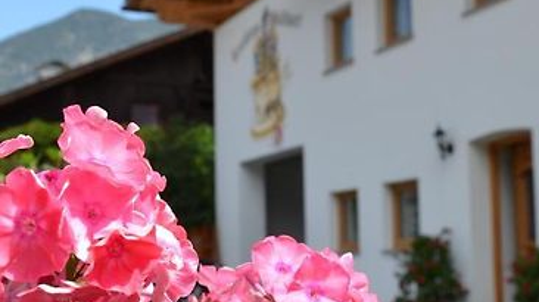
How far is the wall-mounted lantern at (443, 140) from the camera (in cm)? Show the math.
Endpoints: (438, 125), (449, 156)
Actual span ≈ 38.2 cm
Span in pixels = √((449 − 438)² + (156 − 125)²) = 33 px
Focal length ≈ 910 px
Depth = focal length × actual span / span in pixels = 910 × 38.2 / 33 = 1053.4 cm
